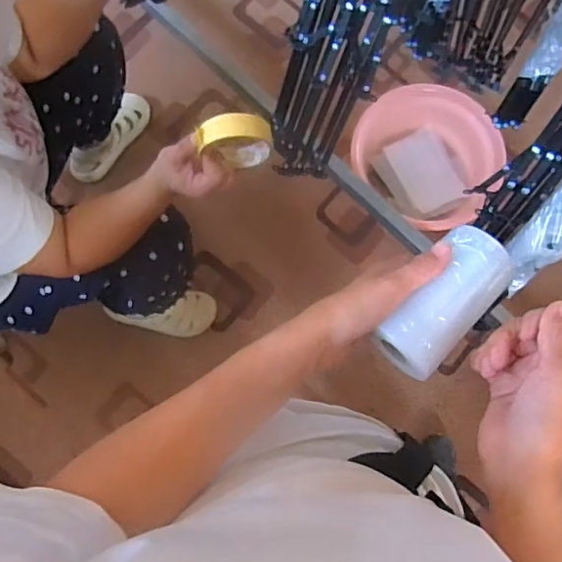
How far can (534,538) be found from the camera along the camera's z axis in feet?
0.99

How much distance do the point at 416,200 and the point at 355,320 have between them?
3.642ft

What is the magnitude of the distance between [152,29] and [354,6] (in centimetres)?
107.4

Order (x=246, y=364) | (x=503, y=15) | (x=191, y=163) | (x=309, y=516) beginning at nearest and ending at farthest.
(x=309, y=516)
(x=246, y=364)
(x=191, y=163)
(x=503, y=15)

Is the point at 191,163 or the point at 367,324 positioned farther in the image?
the point at 191,163

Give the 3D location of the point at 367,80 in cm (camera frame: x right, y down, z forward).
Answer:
(10.5, -23.2, 66.5)

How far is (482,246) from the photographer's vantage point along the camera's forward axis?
38.9 cm

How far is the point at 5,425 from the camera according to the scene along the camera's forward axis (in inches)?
50.13

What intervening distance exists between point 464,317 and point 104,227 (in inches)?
22.17

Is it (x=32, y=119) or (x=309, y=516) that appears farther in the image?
(x=32, y=119)

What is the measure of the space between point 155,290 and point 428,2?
67.2 centimetres

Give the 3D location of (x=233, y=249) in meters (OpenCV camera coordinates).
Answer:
(-0.111, -0.072, 1.380)

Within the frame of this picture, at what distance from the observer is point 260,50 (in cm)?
148.1

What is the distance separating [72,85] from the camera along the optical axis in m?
1.01

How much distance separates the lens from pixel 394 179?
1418 mm

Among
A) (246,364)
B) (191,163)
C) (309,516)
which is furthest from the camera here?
(191,163)

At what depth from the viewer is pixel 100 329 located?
1348 millimetres

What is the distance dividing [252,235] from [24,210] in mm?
675

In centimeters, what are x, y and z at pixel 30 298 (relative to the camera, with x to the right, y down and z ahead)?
(-40.9, 3.3, 94.1)

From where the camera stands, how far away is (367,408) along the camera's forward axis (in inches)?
51.99

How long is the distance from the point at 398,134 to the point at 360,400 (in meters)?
0.67

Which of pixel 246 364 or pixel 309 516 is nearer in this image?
pixel 309 516

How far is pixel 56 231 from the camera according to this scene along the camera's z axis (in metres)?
0.80
